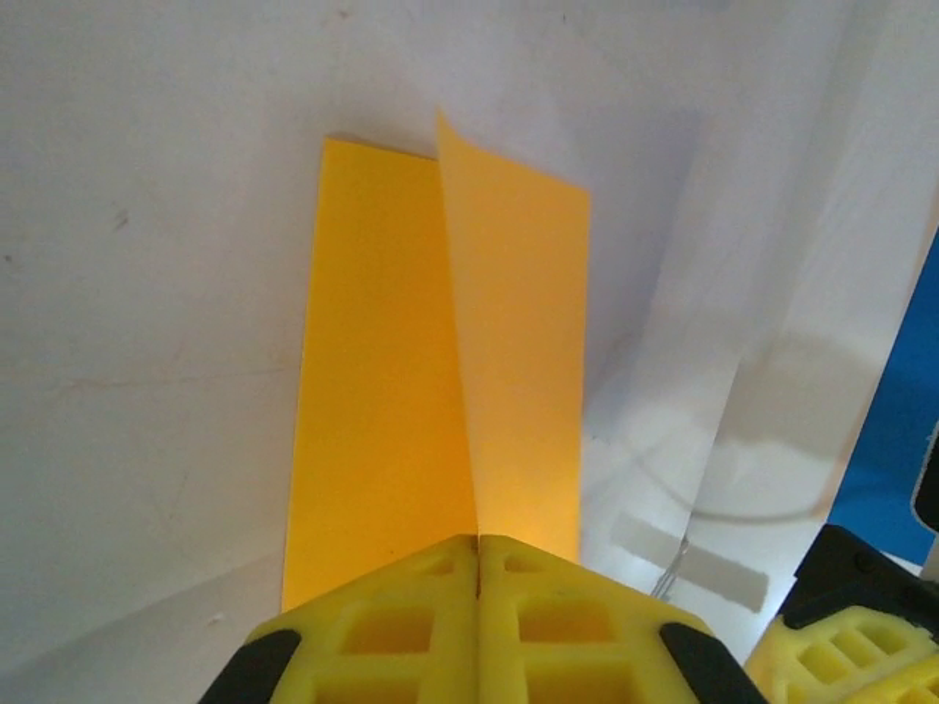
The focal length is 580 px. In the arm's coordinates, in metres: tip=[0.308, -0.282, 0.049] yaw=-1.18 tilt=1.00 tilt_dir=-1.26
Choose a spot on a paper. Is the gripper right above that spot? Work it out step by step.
Paper: pixel (440, 354)
Where the gripper would land: (343, 496)
Gap right in the picture ≈ 0.031 m
Gap up in the picture ≈ 0.015 m
Picture right, in the arm's axes = (cos(yaw), sin(yaw)) = (cos(-1.18), sin(-1.18)) = (0.381, -0.925)
Picture up, in the arm's axes = (-sin(yaw), cos(yaw)) = (0.925, 0.381)
Move = gap right × picture right + gap up × picture up = 0.031 × (0.381, -0.925) + 0.015 × (0.925, 0.381) = (0.026, -0.023) m
Goal = tip + move = (0.308, -0.282) + (0.026, -0.023) = (0.334, -0.305) m
Distance to move = √(0.026² + (-0.023)²) = 0.035 m
Lined up (within 0.02 m)? 0.035 ≥ 0.02, so no
